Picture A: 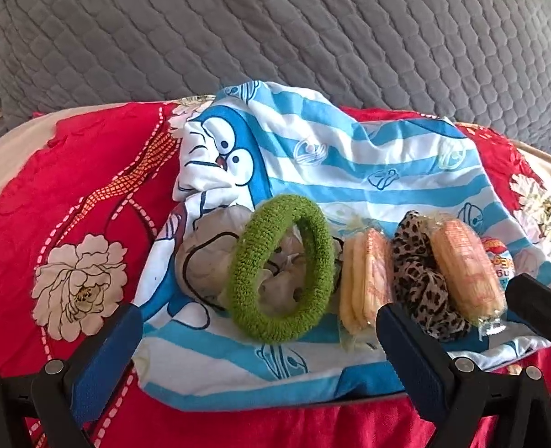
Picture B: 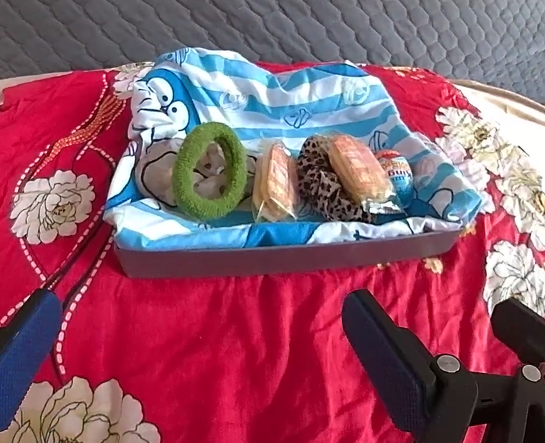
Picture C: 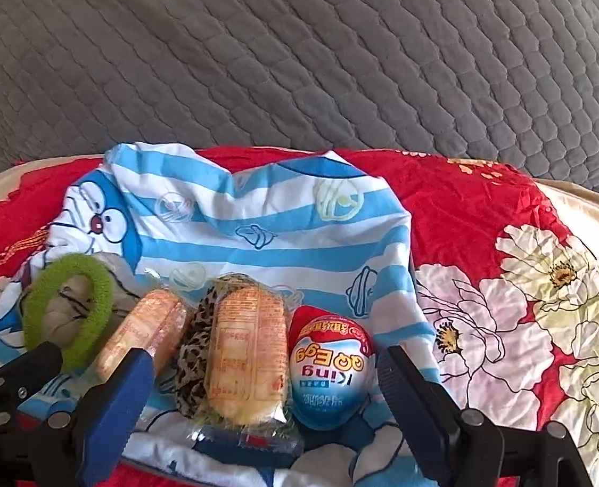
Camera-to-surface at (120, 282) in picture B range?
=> roughly 0.247 metres
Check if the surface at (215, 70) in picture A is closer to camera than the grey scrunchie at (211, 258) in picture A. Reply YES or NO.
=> NO
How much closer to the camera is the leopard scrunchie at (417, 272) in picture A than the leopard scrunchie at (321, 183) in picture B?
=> 0.114 metres
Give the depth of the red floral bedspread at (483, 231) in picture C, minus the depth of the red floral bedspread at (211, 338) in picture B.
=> 0.061 metres
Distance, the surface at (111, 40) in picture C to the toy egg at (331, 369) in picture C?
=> roughly 0.585 metres
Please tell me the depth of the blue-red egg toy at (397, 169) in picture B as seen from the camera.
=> roughly 0.305 metres
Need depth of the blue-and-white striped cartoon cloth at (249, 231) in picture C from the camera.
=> roughly 0.273 metres
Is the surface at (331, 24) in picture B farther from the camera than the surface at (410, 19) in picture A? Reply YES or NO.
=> YES
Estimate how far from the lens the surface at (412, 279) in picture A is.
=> roughly 0.180 metres
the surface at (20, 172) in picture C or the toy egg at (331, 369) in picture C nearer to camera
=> the toy egg at (331, 369) in picture C
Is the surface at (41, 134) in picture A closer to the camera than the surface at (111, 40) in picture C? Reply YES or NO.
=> YES
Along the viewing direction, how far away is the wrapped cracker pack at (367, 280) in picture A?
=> roughly 0.159 metres
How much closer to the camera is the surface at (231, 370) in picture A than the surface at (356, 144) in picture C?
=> 0.381 metres
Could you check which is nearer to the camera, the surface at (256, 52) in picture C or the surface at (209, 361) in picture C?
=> the surface at (209, 361) in picture C
